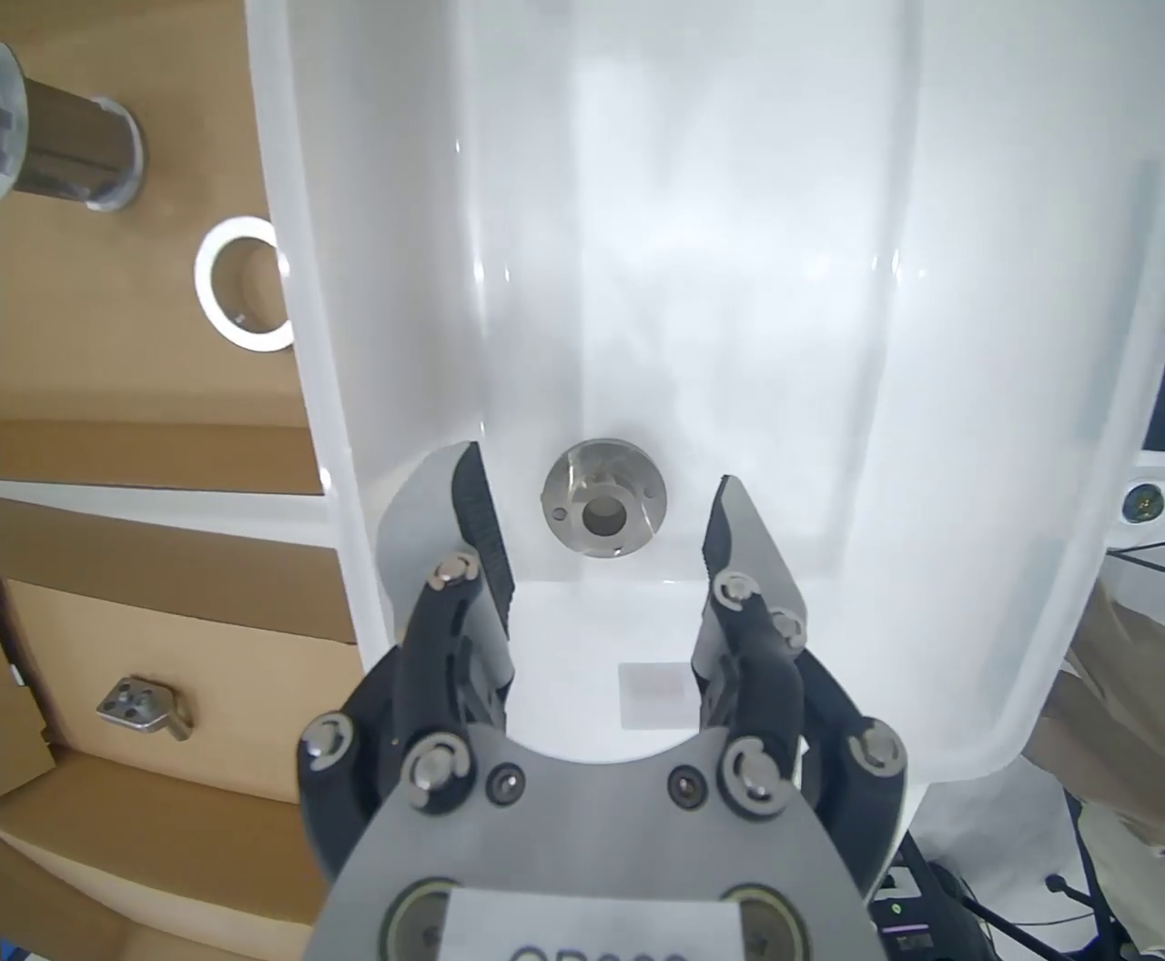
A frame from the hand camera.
<question>Along the camera's left-right direction, which way would the small metal bracket @ (139, 705) have to move to get farther from the metal flanged bushing @ (604, 495): right or left?</question>
<answer>Left.</answer>
<question>Would the left-right distance between the metal flanged bushing @ (604, 495) and the small metal bracket @ (139, 705) start shrinking if the metal flanged bushing @ (604, 495) rolled toward the right of the picture?</question>
<answer>No.</answer>
<question>In pixel coordinates with the origin at the top-left and y increasing downward, which has the smaller y value: the small metal bracket @ (139, 705) or the metal flanged bushing @ (604, 495)?</question>
<answer>The metal flanged bushing.</answer>
